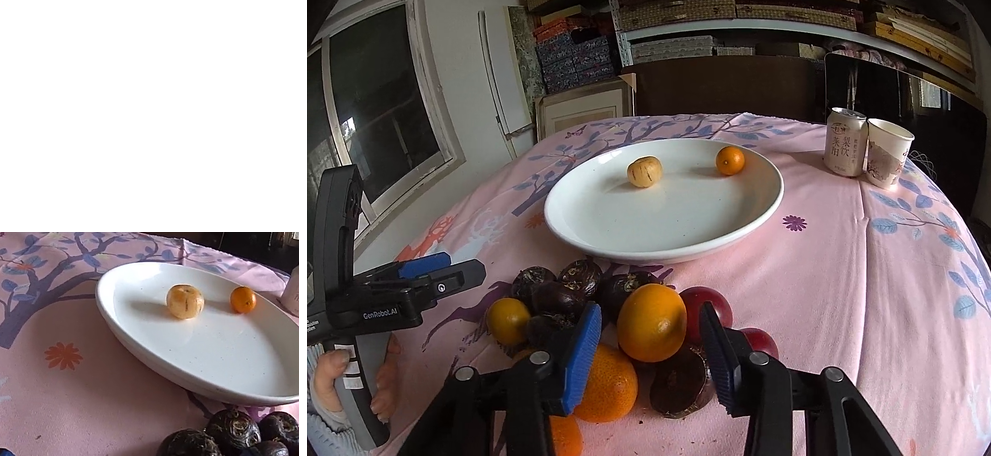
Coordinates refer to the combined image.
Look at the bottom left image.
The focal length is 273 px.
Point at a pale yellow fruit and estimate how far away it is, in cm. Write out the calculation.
Pixel: (184, 300)
Edge pixels: (166, 304), (204, 299)
Apparent size = √((204 - 166)² + (304 - 299)²) = 38 px
Physical size ≈ 4.2 cm
Distance from the camera = focal length · physical size / apparent size = 273 · 4.2 / 38 = 30.2 cm
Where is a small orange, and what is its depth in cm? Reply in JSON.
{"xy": [242, 300], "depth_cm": 32.4}
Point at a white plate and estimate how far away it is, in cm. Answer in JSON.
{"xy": [219, 390], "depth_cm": 17.7}
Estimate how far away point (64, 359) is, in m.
0.225
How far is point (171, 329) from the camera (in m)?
0.275
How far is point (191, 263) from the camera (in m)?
0.464
